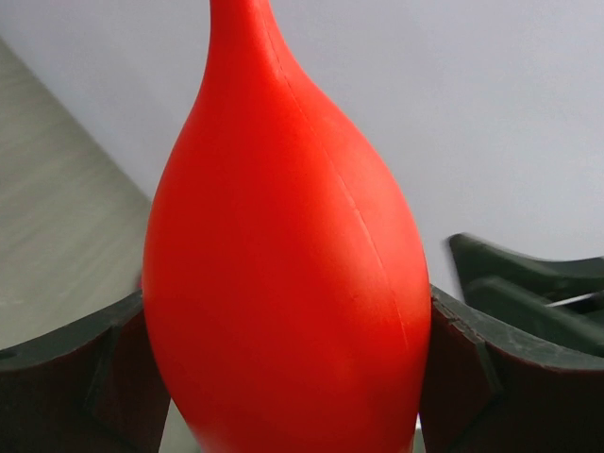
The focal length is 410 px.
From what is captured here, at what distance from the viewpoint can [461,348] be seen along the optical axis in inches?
3.42

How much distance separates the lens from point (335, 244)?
7.1 centimetres

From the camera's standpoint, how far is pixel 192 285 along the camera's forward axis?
0.076 m

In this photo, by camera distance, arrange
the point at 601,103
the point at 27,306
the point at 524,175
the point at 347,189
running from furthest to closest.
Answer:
the point at 524,175, the point at 601,103, the point at 27,306, the point at 347,189

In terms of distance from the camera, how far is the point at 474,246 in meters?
0.248

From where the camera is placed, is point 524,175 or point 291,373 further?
point 524,175

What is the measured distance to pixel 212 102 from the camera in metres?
0.075

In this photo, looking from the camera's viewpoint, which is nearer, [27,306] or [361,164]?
[361,164]

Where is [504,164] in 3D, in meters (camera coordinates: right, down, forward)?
(0.293, -0.089, 0.590)

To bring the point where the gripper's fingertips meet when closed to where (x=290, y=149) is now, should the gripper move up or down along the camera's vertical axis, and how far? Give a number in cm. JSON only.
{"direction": "up", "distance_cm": 3.2}

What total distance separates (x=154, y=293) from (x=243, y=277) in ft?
0.077

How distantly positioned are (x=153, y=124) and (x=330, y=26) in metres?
0.320

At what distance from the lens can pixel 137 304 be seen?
0.104m

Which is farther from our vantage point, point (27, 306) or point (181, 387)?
point (27, 306)

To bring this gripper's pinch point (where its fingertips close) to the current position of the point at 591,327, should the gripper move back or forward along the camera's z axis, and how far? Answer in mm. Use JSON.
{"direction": "forward", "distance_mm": 66}

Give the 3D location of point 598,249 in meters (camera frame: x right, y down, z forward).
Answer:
(0.462, 0.036, 0.632)

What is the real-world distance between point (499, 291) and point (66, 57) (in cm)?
69.1

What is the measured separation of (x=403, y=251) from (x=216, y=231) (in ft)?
0.117

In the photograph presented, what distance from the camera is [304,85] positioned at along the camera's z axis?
7.6 centimetres

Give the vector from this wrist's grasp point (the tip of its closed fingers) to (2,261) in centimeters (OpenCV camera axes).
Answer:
(-35.2, 2.3, 32.6)

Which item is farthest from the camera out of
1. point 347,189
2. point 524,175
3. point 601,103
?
point 524,175

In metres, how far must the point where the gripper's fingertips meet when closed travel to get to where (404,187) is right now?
0.516

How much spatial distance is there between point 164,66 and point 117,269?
0.310 m

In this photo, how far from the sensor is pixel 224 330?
75 mm

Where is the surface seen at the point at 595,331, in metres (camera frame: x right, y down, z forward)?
(0.156, 0.056, 0.215)

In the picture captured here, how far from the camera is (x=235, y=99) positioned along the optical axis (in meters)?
0.073
